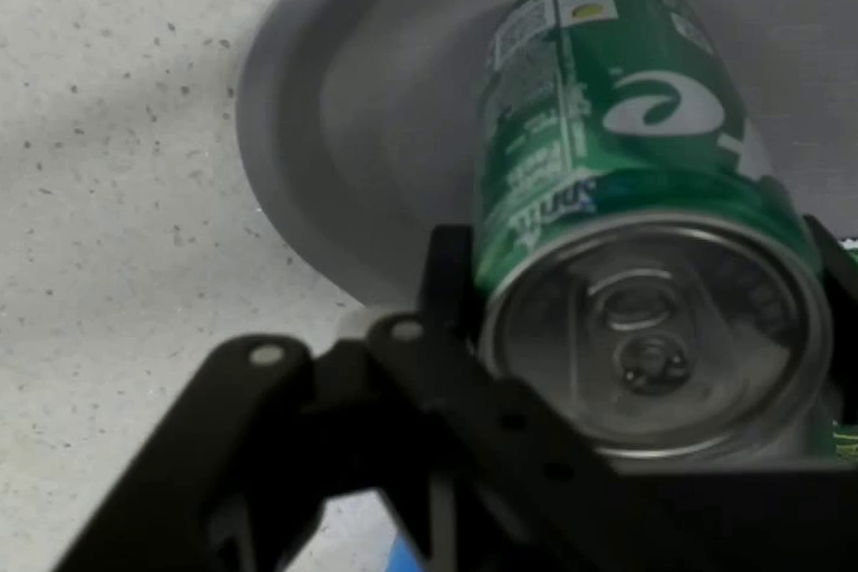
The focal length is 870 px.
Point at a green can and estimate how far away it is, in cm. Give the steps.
Pixel: (659, 324)
Edges: (477, 226), (793, 205)
Span in the image = √((793 − 477)² + (226 − 205)²) = 317 px
Real span ≈ 5.2 cm
Distance from the camera = focal length × real span / span in the image = 870 × 5.2 / 317 = 14.3 cm
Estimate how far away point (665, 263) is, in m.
0.137
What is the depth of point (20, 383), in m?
0.312
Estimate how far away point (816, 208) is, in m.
0.249
